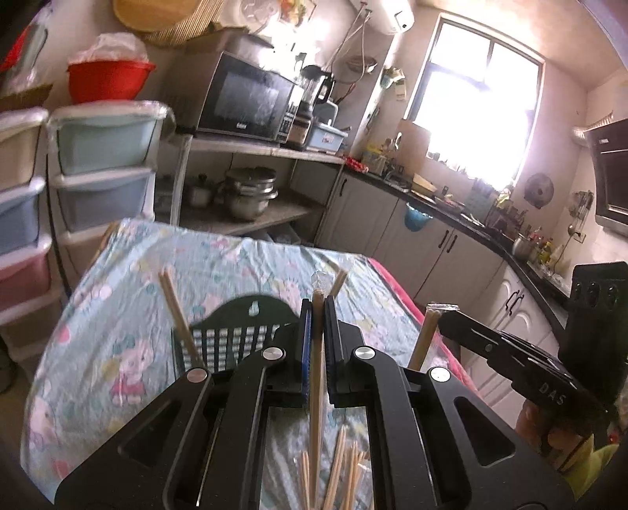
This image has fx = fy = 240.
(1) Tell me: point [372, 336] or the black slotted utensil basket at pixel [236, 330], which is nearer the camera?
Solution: black slotted utensil basket at pixel [236, 330]
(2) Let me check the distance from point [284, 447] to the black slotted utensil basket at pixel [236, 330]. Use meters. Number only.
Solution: 0.163
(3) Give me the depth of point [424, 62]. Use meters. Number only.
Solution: 1.470
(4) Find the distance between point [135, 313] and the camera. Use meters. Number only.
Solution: 0.304
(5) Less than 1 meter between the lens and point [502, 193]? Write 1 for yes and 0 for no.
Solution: 0
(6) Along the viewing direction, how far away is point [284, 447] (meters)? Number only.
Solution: 0.221
